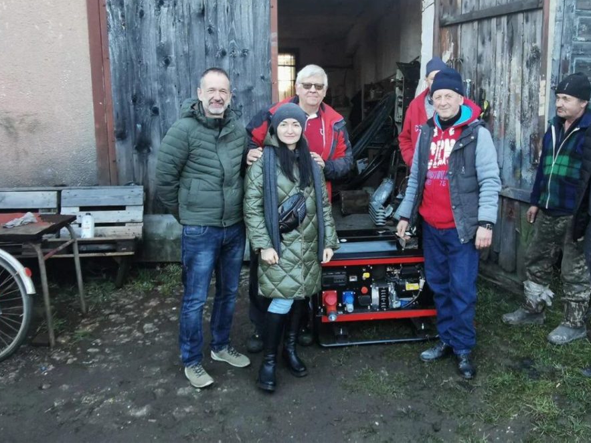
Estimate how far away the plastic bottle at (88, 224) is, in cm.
459.0
